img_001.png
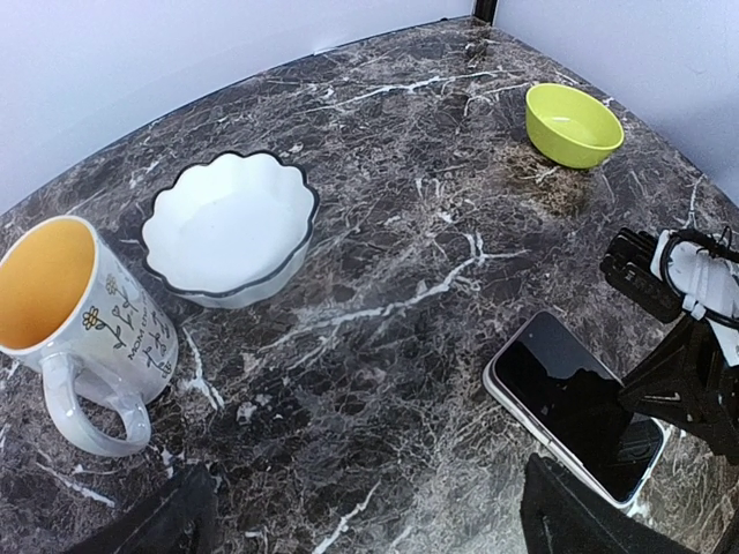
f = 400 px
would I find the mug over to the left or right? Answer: left
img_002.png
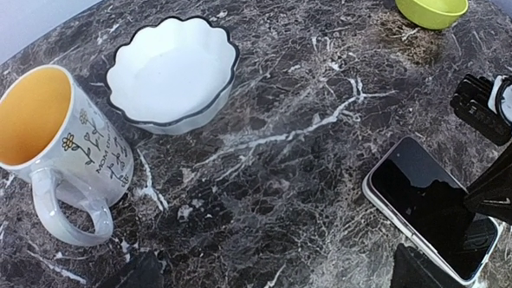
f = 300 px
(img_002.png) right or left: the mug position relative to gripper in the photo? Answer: left
